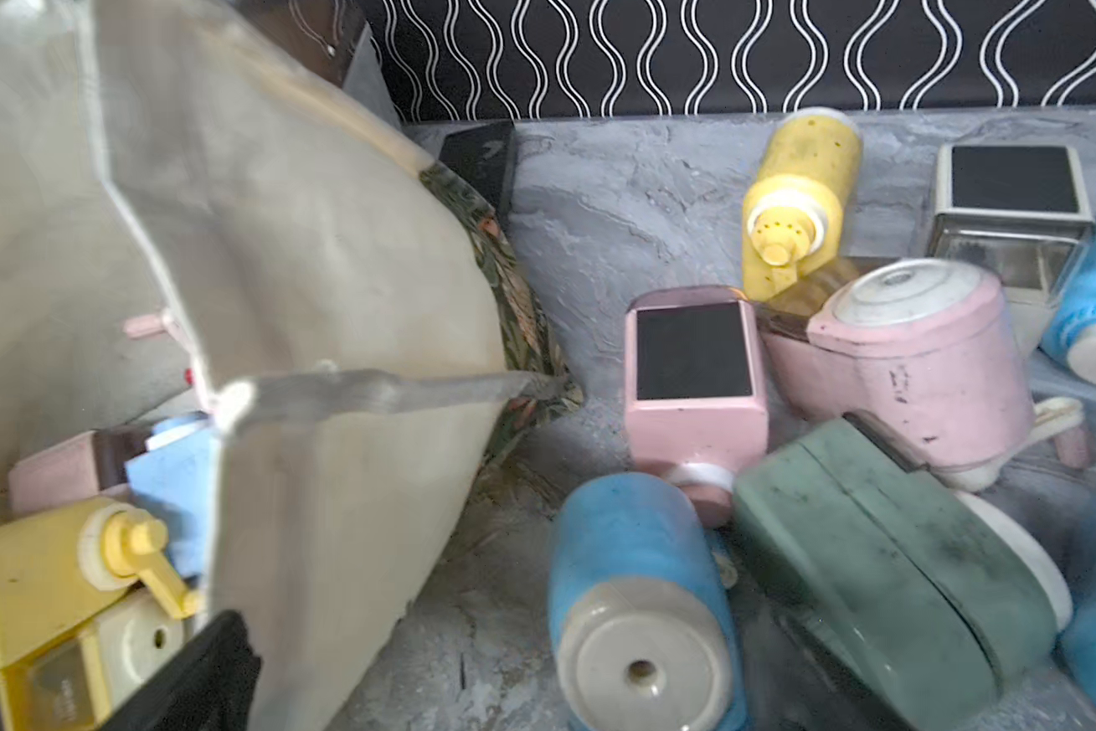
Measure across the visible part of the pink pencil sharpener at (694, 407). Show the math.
Actual span ≈ 5.2 cm
Edges: (625, 407), (767, 407)
Apparent span = 767 - 625 = 142 px
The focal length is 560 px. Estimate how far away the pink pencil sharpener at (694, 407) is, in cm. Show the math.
Distance = focal length * actual span / apparent span = 560 * 5.2 / 142 = 20.5 cm
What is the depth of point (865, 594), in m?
0.17
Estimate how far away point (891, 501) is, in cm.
18.9
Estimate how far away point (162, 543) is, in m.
0.27
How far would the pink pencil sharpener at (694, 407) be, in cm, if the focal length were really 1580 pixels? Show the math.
Distance = focal length * actual span / apparent span = 1580 * 5.2 / 142 = 57.9 cm
